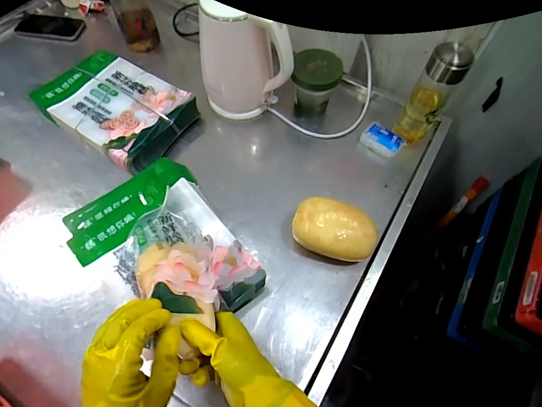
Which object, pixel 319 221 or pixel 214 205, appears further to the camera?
pixel 214 205

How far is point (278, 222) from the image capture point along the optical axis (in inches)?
23.49

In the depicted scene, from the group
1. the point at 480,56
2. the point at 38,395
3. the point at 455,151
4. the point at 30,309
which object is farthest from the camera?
the point at 455,151

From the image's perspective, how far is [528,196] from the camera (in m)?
0.674

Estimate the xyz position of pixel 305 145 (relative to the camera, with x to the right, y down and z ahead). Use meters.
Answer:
(0.076, -0.128, 0.704)

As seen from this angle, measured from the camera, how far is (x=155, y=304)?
1.155 feet

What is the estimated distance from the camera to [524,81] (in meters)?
0.615

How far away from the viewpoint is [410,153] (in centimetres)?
68.9

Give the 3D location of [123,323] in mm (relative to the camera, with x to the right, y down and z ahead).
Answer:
(-144, 117, 312)

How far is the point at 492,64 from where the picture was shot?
0.611 metres

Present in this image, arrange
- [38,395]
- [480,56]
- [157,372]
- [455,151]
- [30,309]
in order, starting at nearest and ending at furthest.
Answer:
[157,372] → [38,395] → [30,309] → [480,56] → [455,151]

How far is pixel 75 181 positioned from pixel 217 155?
28.1 centimetres

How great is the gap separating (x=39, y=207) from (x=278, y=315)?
48.3 centimetres

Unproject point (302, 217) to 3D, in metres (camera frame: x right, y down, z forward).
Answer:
(0.050, 0.023, 0.520)

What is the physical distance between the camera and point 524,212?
2.139 ft

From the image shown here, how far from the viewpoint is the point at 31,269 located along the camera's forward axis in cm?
54.0

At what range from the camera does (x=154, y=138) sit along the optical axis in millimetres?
634

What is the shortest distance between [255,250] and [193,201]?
0.139 metres

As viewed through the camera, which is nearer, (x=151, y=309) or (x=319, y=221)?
(x=151, y=309)

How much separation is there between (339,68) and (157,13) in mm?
575

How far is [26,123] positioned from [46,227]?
0.932 feet

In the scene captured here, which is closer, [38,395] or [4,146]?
[38,395]

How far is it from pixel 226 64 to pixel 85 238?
411 millimetres
